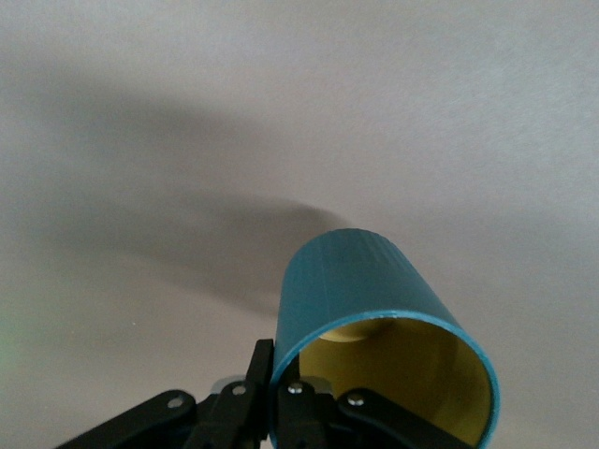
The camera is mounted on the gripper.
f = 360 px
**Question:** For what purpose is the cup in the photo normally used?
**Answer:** It is normally used for holding a drink.

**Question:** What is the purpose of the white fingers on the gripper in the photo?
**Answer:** The gripper's fingers are black, not white, and they serve to grasp objects.

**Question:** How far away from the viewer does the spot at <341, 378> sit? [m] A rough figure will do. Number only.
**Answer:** 0.20

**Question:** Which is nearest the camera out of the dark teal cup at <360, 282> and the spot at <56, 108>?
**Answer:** dark teal cup at <360, 282>

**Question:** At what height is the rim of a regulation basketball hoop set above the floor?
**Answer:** Ten feet, or about 3.05 metres.

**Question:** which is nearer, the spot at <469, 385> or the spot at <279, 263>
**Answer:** spot at <469, 385>

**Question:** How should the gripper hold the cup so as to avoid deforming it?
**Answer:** With light, steady pressure on its wall.

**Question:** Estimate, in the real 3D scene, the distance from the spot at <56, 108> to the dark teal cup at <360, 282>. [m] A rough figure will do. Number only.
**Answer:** 0.27

